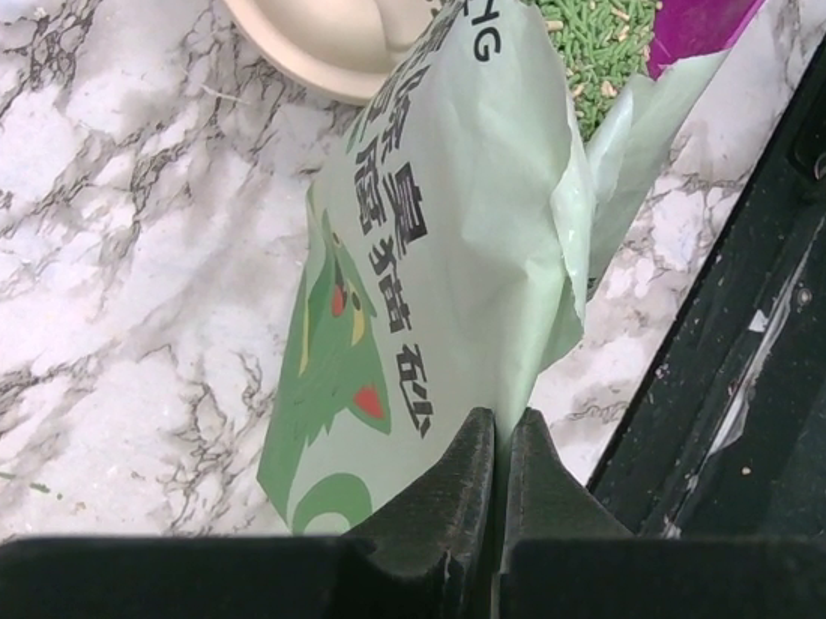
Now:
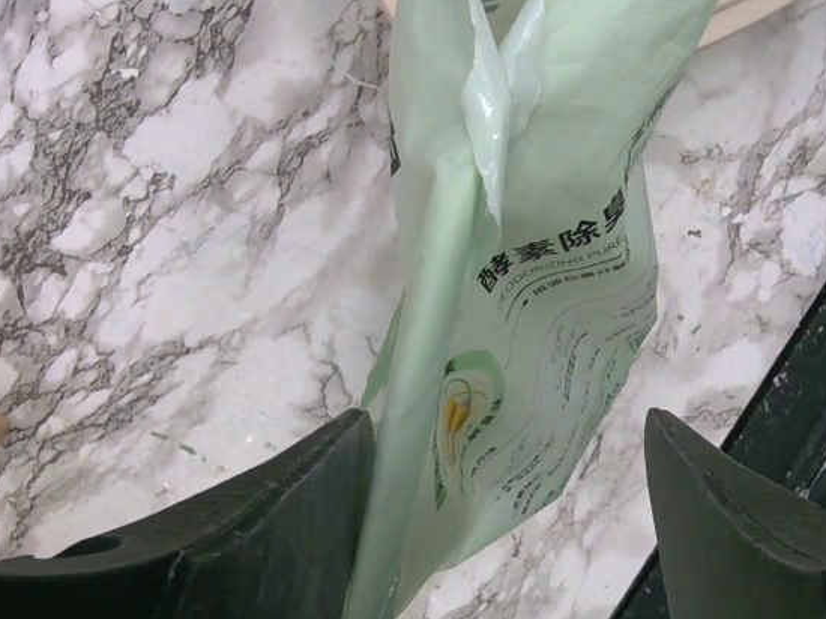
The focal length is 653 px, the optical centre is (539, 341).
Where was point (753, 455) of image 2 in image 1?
[641, 447]
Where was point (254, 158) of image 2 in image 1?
[103, 173]
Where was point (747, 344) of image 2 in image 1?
[627, 339]
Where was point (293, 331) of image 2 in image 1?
[157, 352]
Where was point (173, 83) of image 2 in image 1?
[4, 95]
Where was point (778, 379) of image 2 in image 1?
[660, 371]
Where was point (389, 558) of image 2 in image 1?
moved
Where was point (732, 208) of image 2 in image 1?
hidden
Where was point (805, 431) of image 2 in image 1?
[690, 419]
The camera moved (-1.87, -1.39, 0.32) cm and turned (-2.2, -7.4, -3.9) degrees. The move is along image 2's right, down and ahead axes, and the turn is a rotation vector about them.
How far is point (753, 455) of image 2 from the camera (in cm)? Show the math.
Match in image 1: (641, 447)
Lens distortion: small
Without the rotation = (641, 447) rotated by (2.2, 7.4, 3.9) degrees = (722, 434)
Shift in x = 722 - 753 = -31 px
Pixels from centre = 722 - 539 = 183 px
Depth = (focal length * move right - pixels from centre * move ahead) / shift = (653 * (-1.87) - 183 * 0.32) / (-31) = (-1221.11 - 58.56) / (-31) = -1279.67 / (-31) = 41.3 cm
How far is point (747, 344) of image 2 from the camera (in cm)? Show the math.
Match in image 1: (627, 339)
Lens distortion: small
Without the rotation = (627, 339) rotated by (2.2, 7.4, 3.9) degrees = (716, 323)
Shift in x = 716 - 747 = -31 px
Pixels from centre = 716 - 539 = 177 px
Depth = (focal length * move right - pixels from centre * move ahead) / shift = (653 * (-1.87) - 177 * 0.32) / (-31) = (-1221.11 - 56.64) / (-31) = -1277.75 / (-31) = 41.2 cm
